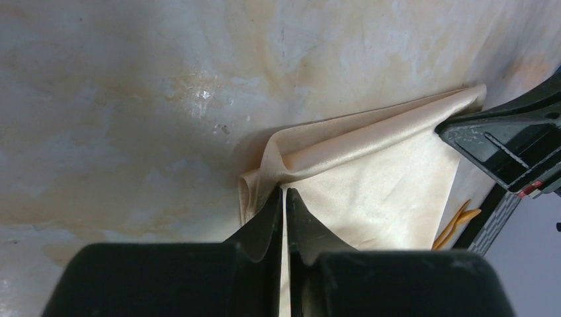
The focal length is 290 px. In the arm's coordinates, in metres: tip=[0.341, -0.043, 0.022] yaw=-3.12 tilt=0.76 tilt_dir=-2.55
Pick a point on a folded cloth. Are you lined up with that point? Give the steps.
Folded cloth: at (370, 172)
Spot straight below the gripper: (278, 190)
Error right in the picture ≈ 0.081 m
Error up in the picture ≈ -0.018 m, after correcting for the viewing angle (in raw pixels, the point is above the landing spot)
Picture right, in the arm's axes = (cos(yaw), sin(yaw)) = (cos(-3.12), sin(-3.12)) = (-1.000, -0.022)
Picture up, in the arm's axes = (-sin(yaw), cos(yaw)) = (0.022, -1.000)
Move = error right × picture right + error up × picture up = 0.081 × (-1.000, -0.022) + (-0.018) × (0.022, -1.000) = (-0.081, 0.016) m
Goal = tip + move = (0.341, -0.043) + (-0.081, 0.016) = (0.260, -0.027) m
Length of the move = √((-0.081)² + 0.016²) = 0.083 m
Lined up (within 0.02 m)? 0.083 ≥ 0.02, so no
